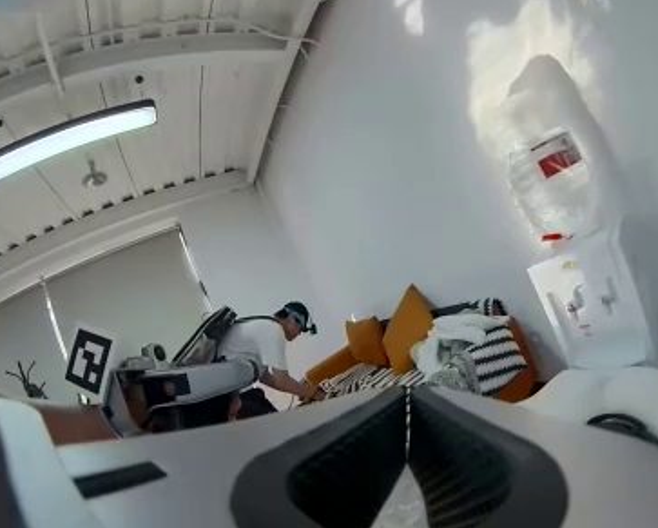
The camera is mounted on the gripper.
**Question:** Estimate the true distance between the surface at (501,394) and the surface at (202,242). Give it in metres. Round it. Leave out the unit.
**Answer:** 3.1

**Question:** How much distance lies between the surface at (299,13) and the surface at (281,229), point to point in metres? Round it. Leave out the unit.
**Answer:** 2.3

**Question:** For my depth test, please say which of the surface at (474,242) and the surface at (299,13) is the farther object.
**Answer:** surface at (299,13)

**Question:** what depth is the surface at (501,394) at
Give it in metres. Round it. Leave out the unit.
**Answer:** 0.9

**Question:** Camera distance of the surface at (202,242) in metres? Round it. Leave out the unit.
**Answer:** 3.0

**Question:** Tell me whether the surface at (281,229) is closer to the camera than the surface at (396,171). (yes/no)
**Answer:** no

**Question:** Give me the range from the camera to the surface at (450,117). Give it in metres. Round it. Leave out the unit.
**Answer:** 1.0

